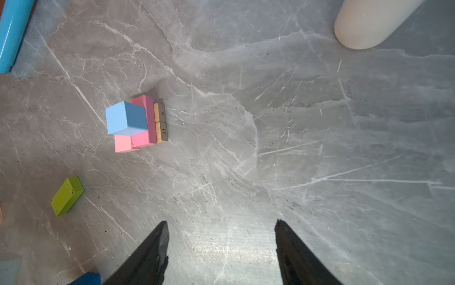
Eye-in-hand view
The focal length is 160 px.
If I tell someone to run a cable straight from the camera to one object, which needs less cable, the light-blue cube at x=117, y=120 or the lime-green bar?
The light-blue cube
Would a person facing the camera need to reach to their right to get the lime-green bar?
Yes
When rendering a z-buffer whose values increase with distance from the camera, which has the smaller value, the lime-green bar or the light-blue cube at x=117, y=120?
The light-blue cube
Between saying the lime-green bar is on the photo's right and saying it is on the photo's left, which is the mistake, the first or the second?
The first
